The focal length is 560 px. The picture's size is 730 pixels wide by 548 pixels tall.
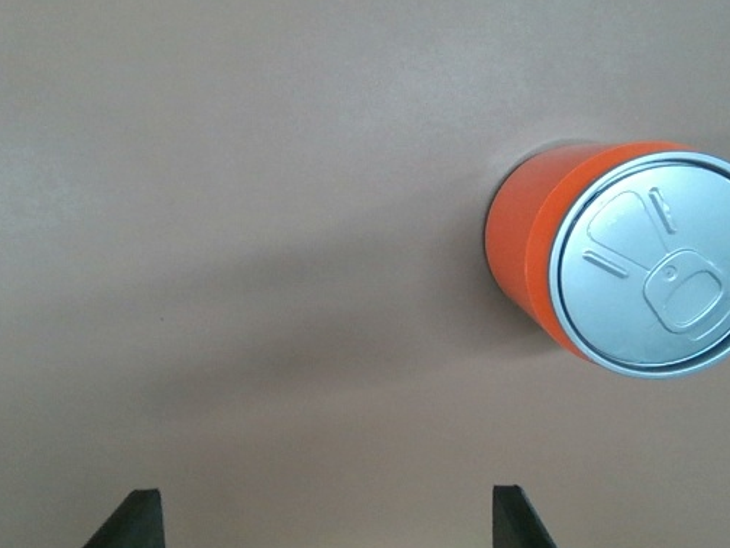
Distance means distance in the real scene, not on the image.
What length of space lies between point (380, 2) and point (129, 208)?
1.099 feet

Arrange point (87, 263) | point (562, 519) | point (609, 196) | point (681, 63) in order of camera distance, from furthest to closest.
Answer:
1. point (562, 519)
2. point (87, 263)
3. point (681, 63)
4. point (609, 196)

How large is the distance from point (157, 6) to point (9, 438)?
52.4cm

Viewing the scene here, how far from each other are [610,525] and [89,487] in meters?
0.638

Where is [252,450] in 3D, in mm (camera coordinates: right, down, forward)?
(-133, 209, 658)

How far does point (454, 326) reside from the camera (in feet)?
2.038

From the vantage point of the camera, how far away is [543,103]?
1.873ft

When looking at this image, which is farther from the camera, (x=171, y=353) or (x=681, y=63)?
(x=171, y=353)

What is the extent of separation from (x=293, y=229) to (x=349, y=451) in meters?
0.268

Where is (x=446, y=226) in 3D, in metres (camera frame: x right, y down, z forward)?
(0.087, -0.050, 0.599)

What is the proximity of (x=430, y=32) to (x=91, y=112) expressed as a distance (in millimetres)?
357

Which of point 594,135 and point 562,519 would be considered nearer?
point 594,135

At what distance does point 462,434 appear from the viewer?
64.7 cm

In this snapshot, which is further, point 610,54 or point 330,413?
point 330,413

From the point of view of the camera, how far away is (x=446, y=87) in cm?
57.0

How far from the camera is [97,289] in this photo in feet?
2.042

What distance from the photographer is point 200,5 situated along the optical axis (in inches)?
22.04

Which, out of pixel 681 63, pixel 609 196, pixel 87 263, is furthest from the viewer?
pixel 87 263

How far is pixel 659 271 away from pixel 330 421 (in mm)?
394

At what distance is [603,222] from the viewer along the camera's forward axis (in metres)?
0.392

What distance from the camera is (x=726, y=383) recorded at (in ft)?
2.053

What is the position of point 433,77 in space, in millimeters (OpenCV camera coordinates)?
(69, -197, 568)

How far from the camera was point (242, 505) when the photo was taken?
0.674 metres
